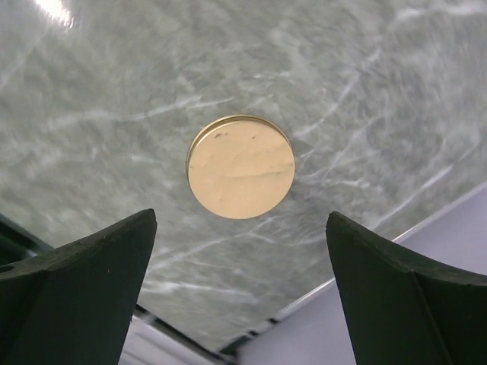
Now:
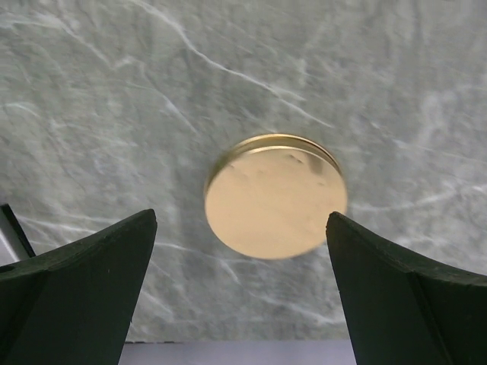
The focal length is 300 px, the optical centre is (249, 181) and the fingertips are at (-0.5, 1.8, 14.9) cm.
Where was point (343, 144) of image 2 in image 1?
[249, 102]
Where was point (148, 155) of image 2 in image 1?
[147, 196]
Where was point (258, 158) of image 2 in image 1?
[201, 150]
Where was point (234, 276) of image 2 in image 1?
[266, 239]
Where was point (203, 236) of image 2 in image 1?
[221, 224]
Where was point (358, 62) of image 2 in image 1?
[211, 52]
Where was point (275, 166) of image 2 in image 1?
[215, 148]
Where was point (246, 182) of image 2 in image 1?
[209, 170]
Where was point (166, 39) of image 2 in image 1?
[103, 125]
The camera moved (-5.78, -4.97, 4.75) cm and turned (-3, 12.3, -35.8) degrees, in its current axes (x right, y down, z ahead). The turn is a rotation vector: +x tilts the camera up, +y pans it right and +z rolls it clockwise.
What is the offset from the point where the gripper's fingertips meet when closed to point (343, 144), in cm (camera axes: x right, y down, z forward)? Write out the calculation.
Same point in image 1: (249, 102)
Lens distortion: small
Corrected for the turn = (249, 102) rotated by (3, -12.3, 35.8) degrees = (240, 81)
Shift in x = 240 - 343 = -103 px
Pixels from centre = 240 - 249 = -9 px
Depth = (focal length * move right - pixels from centre * move ahead) / shift = (300 * (-5.78) - (-9) * 4.75) / (-103) = (-1734 - (-42.75)) / (-103) = -1691.25 / (-103) = 16.4 cm
Right of the camera = (x - centre x) * depth / focal length = (343 - 249) * 16.4 / 300 = 5.1 cm
Down from the camera = (y - centre y) * depth / focal length = (144 - 181) * 16.4 / 300 = -2.0 cm
From the fingertips = (right, down, depth) - fingertips = (5.1, -2.0, 16.4) - (-0.5, 1.8, 14.9) = (5.6, -3.8, 1.5) cm
Between the fingers? no
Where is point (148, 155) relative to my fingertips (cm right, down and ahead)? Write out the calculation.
Same point in image 1: (147, 196)
Lens distortion: small
Corrected for the turn = (147, 196) rotated by (3, -12.3, 35.8) degrees = (89, 92)
Shift in y = 92 - 155 = -63 px
Pixels from centre = 92 - 181 = -89 px
Depth = (focal length * move down - pixels from centre * move ahead) / shift = (300 * (-4.97) - (-89) * 4.75) / (-63) = (-1491 - (-422.75)) / (-63) = -1068.25 / (-63) = 17.0 cm
Right of the camera = (x - centre x) * depth / focal length = (148 - 249) * 17.0 / 300 = -5.7 cm
Down from the camera = (y - centre y) * depth / focal length = (155 - 181) * 17.0 / 300 = -1.5 cm
From the fingertips = (right, down, depth) - fingertips = (-5.7, -1.5, 17.0) - (-0.5, 1.8, 14.9) = (-5.2, -3.3, 2.1) cm
Between the fingers? no
